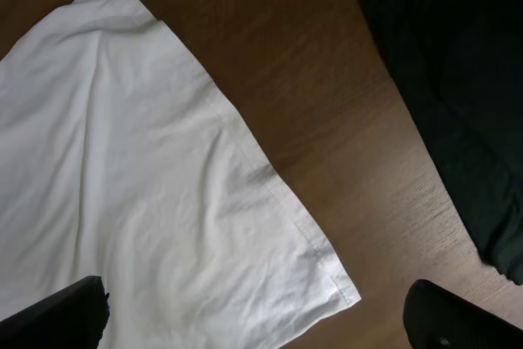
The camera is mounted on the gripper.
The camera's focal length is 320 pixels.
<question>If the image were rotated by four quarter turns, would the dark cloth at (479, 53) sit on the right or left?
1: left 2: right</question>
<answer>2</answer>
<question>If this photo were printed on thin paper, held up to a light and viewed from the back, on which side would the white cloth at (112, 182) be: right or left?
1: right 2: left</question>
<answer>1</answer>
